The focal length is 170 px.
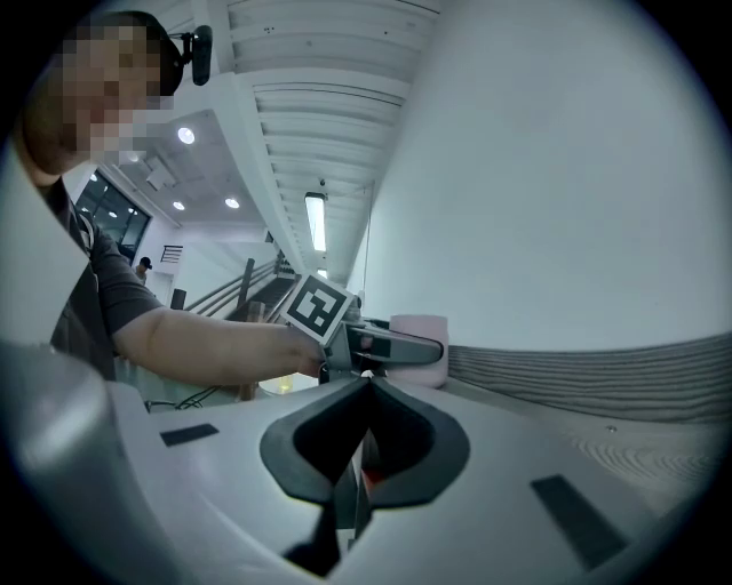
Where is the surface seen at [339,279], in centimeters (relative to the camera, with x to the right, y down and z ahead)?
(-91.1, -37.9, 513.9)

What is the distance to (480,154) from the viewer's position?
244 mm

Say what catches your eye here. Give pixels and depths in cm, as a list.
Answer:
- cup (420, 326): 19.6 cm

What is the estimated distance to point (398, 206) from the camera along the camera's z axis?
0.748m

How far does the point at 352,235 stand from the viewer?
109.74 inches

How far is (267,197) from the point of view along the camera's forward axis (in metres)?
1.605

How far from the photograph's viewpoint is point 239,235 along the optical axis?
18.359 feet

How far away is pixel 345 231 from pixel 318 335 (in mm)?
2716

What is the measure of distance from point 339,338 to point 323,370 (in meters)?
0.060

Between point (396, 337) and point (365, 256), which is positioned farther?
point (365, 256)

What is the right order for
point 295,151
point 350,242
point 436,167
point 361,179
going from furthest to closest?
point 350,242, point 361,179, point 295,151, point 436,167

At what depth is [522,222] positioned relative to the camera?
7.03 inches

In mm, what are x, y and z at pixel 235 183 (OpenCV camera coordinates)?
(-4083, -3308, 3952)

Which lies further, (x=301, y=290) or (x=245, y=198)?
(x=245, y=198)

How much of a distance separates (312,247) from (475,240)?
3368 millimetres

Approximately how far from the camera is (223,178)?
3.692 metres

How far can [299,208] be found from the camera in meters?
2.157

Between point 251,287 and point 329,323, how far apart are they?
520.5 cm
